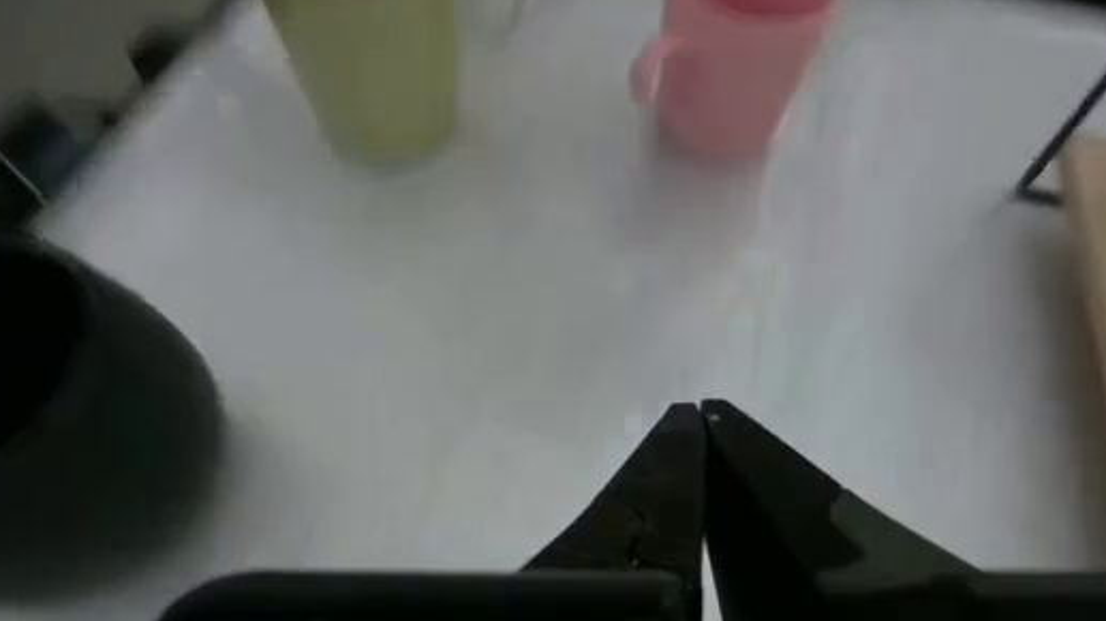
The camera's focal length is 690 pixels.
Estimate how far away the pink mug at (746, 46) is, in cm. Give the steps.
Real span ≈ 7.8 cm
Endpoints: (663, 19), (807, 67)
Span in the image = √((807 - 663)² + (67 - 19)²) = 152 px
Depth = focal length × real span / span in the image = 690 × 7.8 / 152 = 35.4 cm
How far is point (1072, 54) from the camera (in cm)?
49.7
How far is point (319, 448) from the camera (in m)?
0.291
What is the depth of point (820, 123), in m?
0.432
